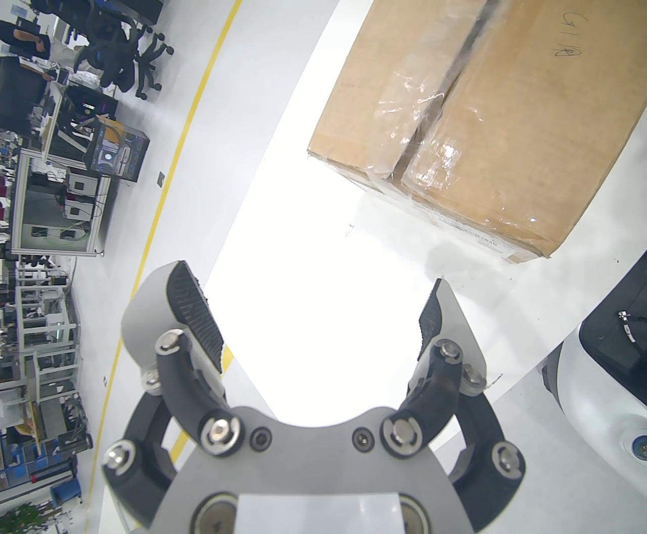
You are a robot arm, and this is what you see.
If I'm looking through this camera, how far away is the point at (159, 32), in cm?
~226.9 cm

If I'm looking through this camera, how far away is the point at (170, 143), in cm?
~203.9 cm

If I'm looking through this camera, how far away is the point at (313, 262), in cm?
~46.3 cm

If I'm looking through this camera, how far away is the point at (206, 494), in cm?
~4.8 cm

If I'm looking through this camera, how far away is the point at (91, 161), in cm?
~210.8 cm

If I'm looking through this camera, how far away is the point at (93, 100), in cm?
~265.5 cm

